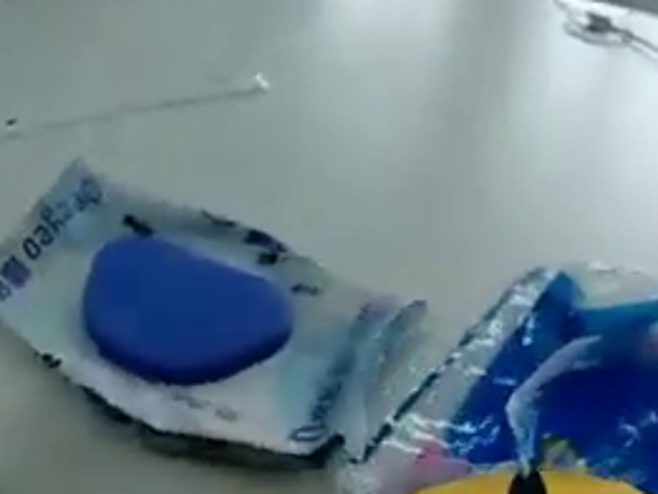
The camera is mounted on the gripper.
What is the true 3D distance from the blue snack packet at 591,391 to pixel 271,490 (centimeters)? 12.2 cm
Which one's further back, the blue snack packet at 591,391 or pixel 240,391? Pixel 240,391
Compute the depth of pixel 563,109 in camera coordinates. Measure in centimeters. 51.9 cm
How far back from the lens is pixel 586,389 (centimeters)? 16.6 cm
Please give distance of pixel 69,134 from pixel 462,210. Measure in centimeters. 30.3 cm
